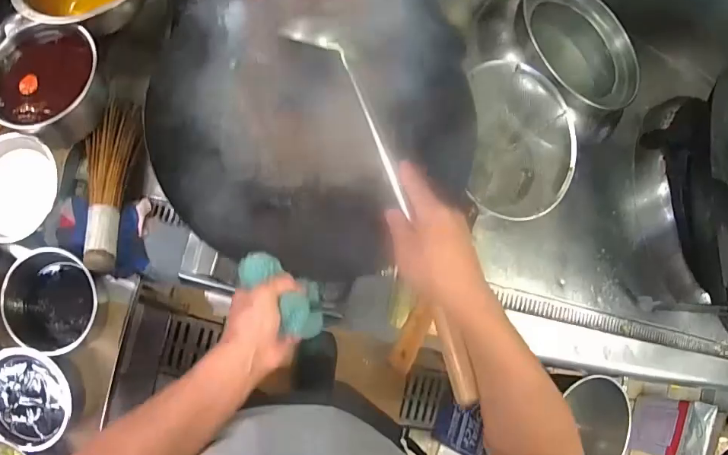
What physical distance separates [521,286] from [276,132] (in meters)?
0.543

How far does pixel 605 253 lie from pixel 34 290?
44.03 inches

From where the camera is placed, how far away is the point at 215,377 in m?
0.428

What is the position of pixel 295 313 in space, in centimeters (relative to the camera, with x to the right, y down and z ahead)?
(-7.1, 9.1, 48.7)

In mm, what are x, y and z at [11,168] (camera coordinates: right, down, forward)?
(-534, -95, 564)

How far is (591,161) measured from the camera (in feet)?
3.157

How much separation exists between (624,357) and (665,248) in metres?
0.275

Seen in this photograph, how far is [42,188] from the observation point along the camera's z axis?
1.868 ft

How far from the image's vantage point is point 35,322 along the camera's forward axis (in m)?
0.601

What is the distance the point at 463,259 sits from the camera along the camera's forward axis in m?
0.456

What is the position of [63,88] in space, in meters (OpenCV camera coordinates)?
(-0.442, -0.218, 0.575)

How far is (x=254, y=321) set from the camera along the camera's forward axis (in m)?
0.467

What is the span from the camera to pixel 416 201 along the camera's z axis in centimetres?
47.9

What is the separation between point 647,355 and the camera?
34.28 inches

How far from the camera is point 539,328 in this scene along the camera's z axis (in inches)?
33.01
